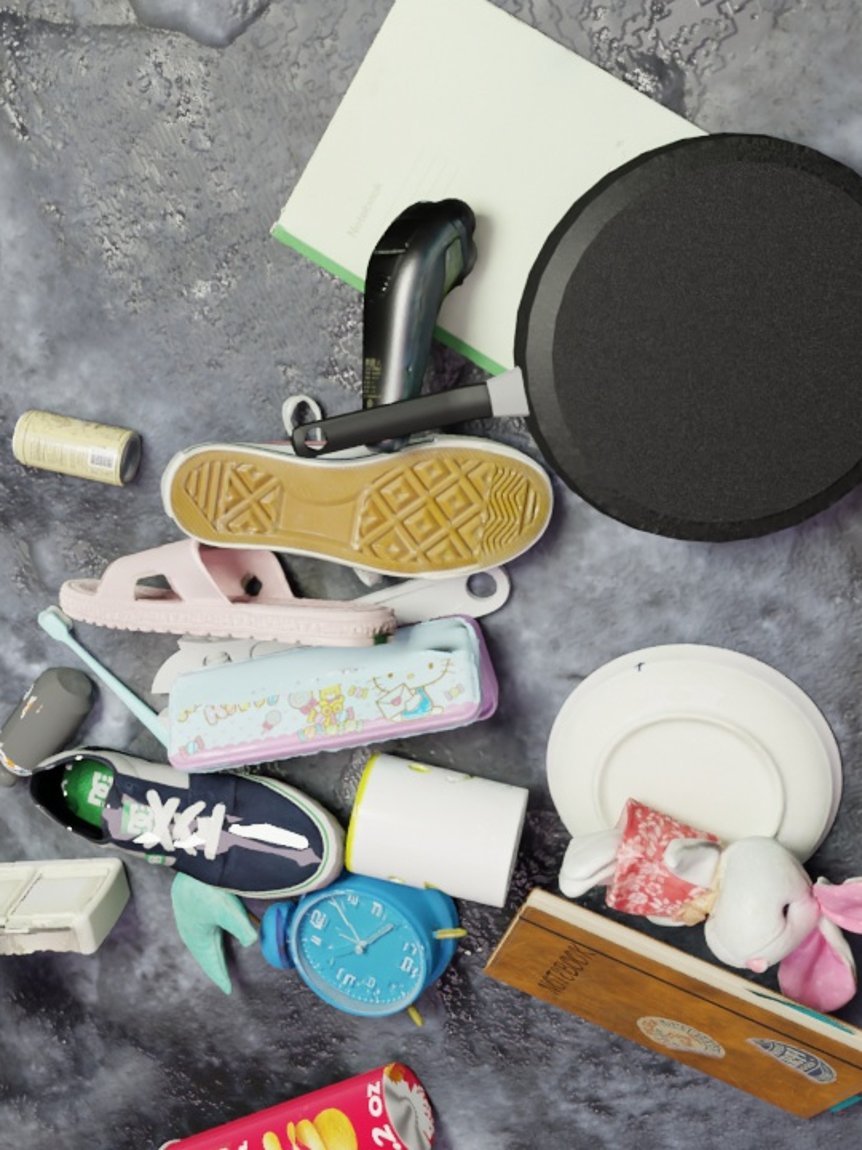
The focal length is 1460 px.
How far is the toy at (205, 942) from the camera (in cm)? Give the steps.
Edges: (178, 873), (230, 993)
Actual size across the line of sight ≈ 9.6 cm
Size in the image = sqrt((230 - 178)^2 + (993 - 873)^2) = 131 px
Depth = focal length * actual size / size in the image = 1460 * 9.6 / 131 = 107.0 cm
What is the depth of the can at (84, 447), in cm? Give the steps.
Edges: (12, 435), (140, 462)
Actual size across the line of sight ≈ 8.9 cm
Size in the image = sqrt((140 - 12)^2 + (462 - 435)^2) = 131 px
Depth = focal length * actual size / size in the image = 1460 * 8.9 / 131 = 99.2 cm
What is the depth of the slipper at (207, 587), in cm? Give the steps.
Edges: (58, 593), (395, 619)
Actual size across the line of sight ≈ 22.0 cm
Size in the image = sqrt((395 - 58)^2 + (619 - 593)^2) = 338 px
Depth = focal length * actual size / size in the image = 1460 * 22.0 / 338 = 95.0 cm
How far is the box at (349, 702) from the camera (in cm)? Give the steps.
Edges: (158, 740), (493, 671)
Actual size across the line of sight ≈ 22.5 cm
Size in the image = sqrt((493 - 158)^2 + (740 - 671)^2) = 342 px
Depth = focal length * actual size / size in the image = 1460 * 22.5 / 342 = 96.1 cm
